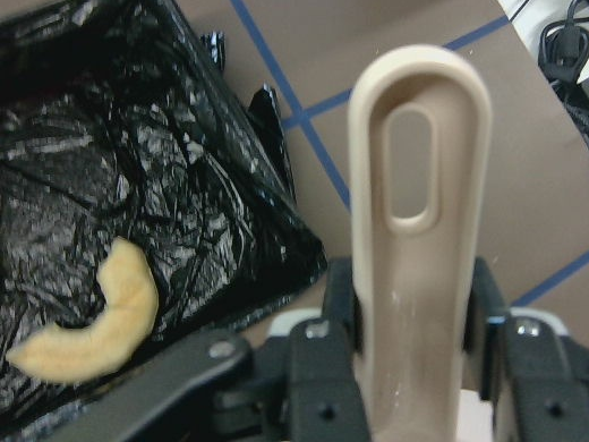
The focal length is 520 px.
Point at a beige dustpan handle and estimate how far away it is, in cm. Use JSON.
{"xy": [411, 261], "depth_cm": 14.4}
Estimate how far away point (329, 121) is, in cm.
46.8
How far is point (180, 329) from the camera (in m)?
0.40
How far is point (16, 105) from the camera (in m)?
0.41
